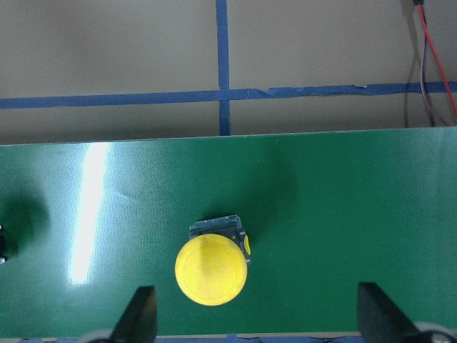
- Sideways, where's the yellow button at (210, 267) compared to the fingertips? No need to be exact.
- 24 mm to the left
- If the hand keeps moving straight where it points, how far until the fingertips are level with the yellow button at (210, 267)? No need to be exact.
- 37 mm
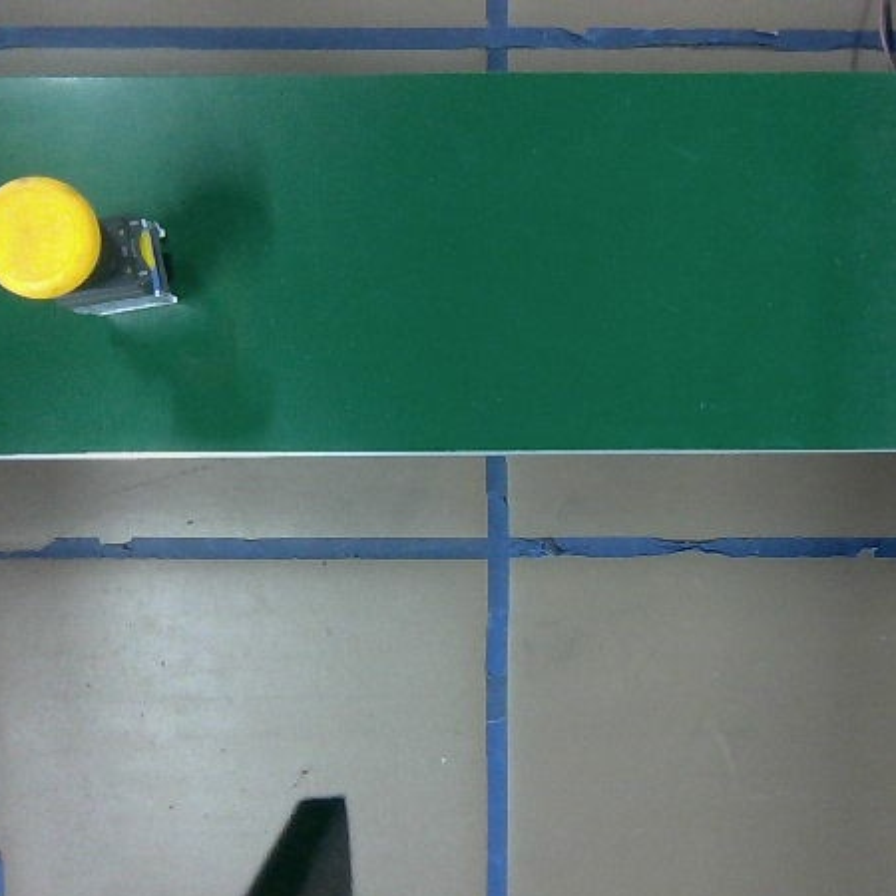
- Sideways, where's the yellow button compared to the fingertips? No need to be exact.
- 190 mm to the left
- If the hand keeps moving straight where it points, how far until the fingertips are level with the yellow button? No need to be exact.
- 166 mm
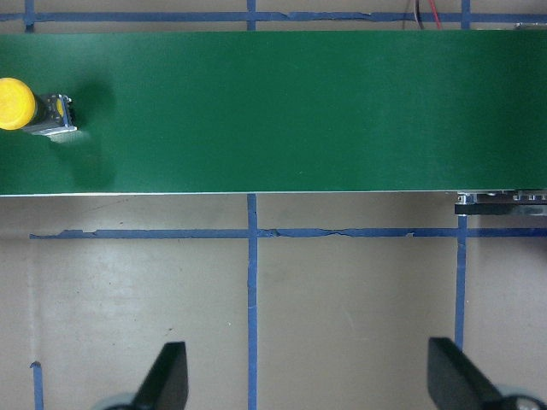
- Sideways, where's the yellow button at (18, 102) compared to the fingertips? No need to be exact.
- 214 mm to the left
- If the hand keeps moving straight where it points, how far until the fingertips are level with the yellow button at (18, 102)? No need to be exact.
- 161 mm
